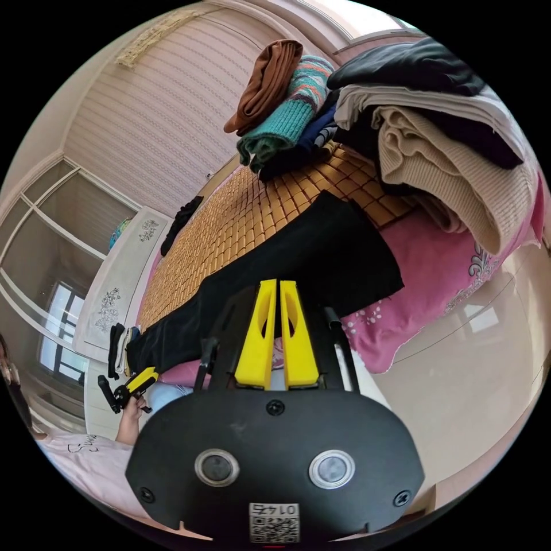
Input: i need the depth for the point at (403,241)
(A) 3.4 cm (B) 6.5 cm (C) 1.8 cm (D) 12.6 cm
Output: (D)
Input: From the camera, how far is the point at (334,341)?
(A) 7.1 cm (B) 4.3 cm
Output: (A)
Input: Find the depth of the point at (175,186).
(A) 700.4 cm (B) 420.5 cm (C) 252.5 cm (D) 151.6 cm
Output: (D)
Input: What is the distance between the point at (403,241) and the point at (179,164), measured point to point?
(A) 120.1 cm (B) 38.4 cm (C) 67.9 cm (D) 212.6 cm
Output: (D)
